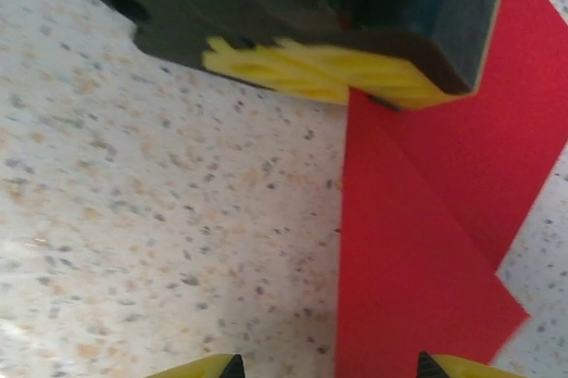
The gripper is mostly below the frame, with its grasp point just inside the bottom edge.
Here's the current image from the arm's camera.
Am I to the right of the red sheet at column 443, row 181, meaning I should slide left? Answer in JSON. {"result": false}
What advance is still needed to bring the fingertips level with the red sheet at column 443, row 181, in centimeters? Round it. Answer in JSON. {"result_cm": 7}
